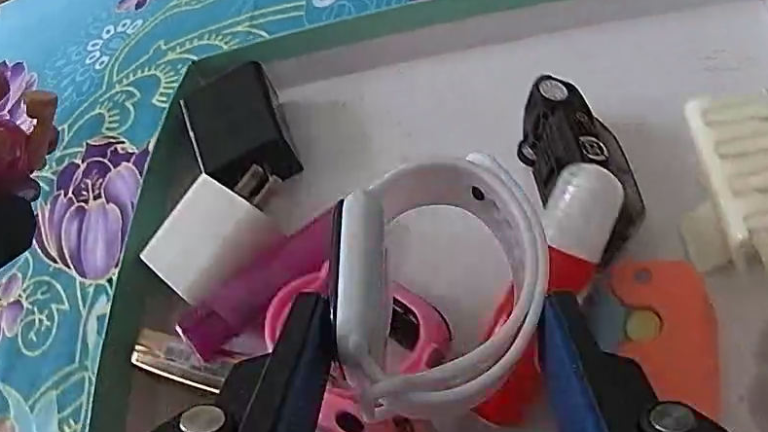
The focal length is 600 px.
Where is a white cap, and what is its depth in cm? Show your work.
Position in the image: (585, 203)
Edge pixels: (565, 252), (600, 167)
Apparent size = √((600 - 565)² + (252 - 167)²) = 92 px
Real size ≈ 2.5 cm
Depth = focal length × real size / apparent size = 600 × 2.5 / 92 = 16.3 cm
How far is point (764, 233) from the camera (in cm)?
13.6
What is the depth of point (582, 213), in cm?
15.4
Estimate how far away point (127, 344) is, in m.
0.19
